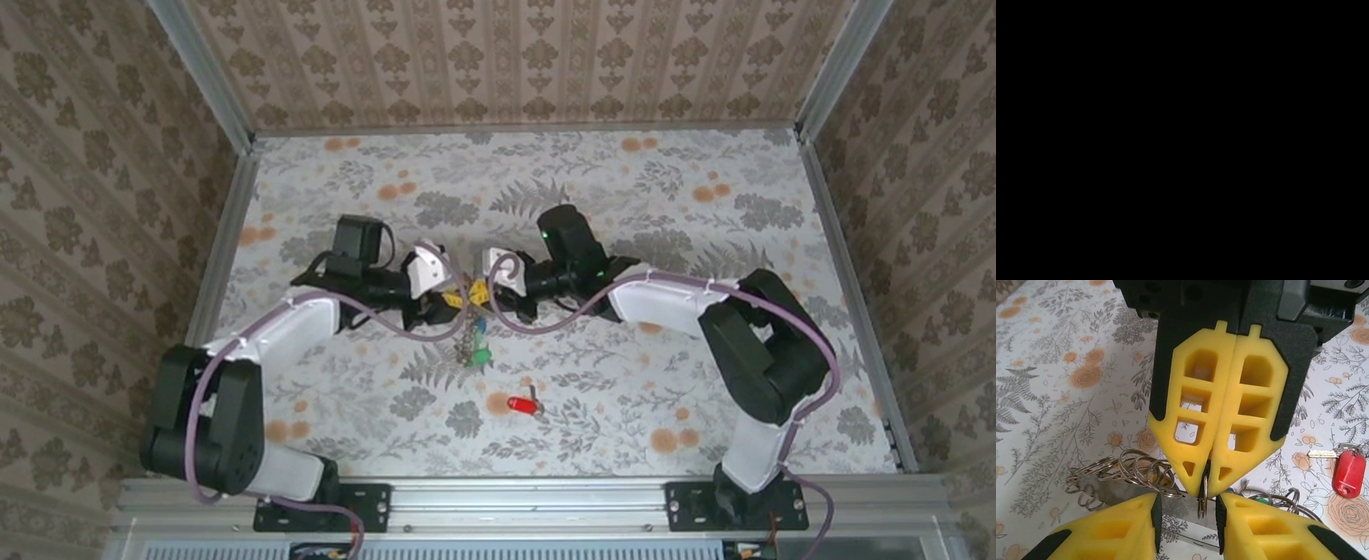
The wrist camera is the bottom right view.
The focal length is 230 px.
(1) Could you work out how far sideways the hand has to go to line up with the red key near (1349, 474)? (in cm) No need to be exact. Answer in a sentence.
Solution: That's 15 centimetres right.
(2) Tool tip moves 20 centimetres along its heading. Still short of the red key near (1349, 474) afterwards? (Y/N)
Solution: N
